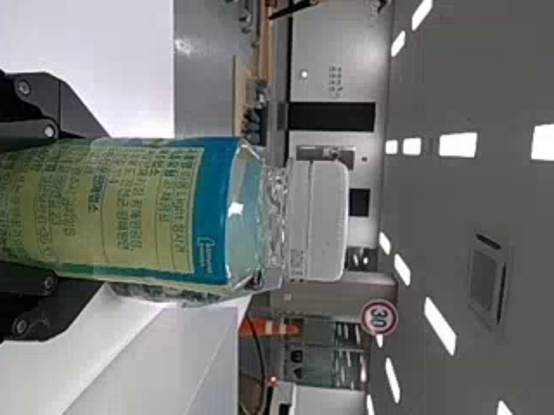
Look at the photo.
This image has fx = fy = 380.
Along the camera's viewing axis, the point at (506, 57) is 3.74 meters out.
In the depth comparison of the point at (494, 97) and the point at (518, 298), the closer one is the point at (518, 298).
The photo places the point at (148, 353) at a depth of 0.36 meters.
